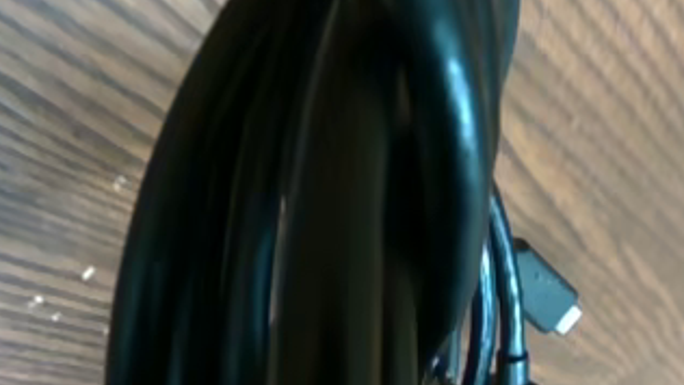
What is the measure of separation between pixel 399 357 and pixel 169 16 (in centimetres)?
7.4

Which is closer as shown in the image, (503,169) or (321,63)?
(321,63)

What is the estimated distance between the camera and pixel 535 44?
0.562 ft

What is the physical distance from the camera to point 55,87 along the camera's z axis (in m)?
0.118

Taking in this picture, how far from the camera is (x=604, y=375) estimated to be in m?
0.384

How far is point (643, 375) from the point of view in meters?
0.431

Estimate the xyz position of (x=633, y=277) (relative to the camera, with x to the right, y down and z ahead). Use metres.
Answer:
(0.134, 0.040, 0.314)

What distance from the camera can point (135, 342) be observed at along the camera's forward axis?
7.1cm

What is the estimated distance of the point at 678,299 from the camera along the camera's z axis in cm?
37.0

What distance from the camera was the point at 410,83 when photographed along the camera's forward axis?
0.072m

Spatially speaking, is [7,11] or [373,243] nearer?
[373,243]

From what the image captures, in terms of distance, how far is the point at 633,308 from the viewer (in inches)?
13.40

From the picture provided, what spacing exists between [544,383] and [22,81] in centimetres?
29.0

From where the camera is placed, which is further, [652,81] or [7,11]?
[652,81]

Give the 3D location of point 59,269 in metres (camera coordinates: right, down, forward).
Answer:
(-0.054, 0.015, 0.143)

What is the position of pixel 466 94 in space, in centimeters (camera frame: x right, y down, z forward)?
(1.3, -1.0, 7.1)

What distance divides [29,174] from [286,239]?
7.7 cm

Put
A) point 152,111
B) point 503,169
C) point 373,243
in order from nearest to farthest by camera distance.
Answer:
point 373,243
point 152,111
point 503,169

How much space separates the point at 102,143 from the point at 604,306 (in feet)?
0.843

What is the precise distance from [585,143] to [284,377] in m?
0.176

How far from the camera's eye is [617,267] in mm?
295

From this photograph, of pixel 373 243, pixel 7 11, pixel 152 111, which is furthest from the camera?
pixel 152 111

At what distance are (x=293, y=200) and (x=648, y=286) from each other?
1.013 ft
